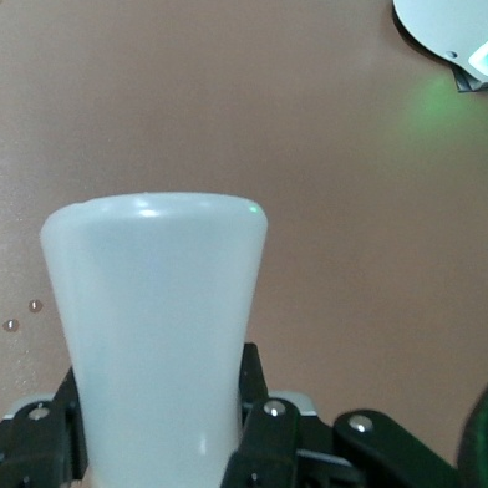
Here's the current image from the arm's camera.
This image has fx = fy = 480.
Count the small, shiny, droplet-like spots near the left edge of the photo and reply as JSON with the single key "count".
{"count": 2}

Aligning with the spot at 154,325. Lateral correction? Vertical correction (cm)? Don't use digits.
left zero centimetres, up three centimetres

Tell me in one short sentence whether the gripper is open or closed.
The gripper is open, with its jaws apart on either side of a white object.

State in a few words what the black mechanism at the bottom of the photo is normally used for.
Grasping and moving objects

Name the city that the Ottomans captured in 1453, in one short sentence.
The Ottomans captured Constantinople in 1453.

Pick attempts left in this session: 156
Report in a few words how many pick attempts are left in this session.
156 pick attempts

